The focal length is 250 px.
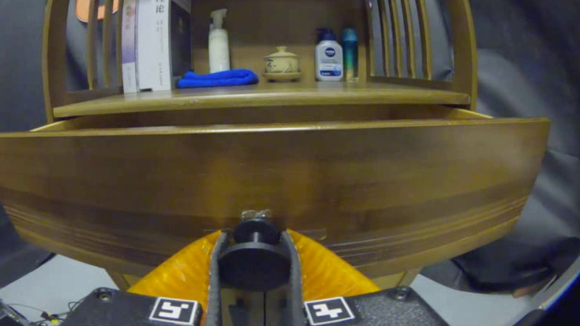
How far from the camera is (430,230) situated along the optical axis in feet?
0.617

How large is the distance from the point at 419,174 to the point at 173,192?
6.57 inches

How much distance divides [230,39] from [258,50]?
0.259 ft

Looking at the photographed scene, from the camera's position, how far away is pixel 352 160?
155mm

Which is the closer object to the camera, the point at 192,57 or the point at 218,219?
the point at 218,219

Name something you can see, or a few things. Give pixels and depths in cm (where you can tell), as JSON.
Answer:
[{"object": "drawer", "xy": [259, 176], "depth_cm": 15.3}, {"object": "bench", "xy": [259, 97]}, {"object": "dark round knob", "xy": [255, 255]}]

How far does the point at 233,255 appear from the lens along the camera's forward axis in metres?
0.114

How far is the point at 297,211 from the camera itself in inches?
6.50

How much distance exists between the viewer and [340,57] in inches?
21.47

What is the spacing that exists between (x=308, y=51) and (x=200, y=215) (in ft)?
1.831

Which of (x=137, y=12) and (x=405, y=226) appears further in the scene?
(x=137, y=12)

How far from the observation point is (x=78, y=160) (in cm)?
13.3

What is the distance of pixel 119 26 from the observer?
0.335 meters

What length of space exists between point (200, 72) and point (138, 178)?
51.7cm

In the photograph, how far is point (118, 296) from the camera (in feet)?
0.212

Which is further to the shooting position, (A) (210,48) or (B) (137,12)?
(A) (210,48)

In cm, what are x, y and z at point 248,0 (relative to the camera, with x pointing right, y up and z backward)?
(-9.1, 45.5, -49.7)

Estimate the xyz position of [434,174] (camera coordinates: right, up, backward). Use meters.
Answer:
(0.106, -0.013, -0.165)
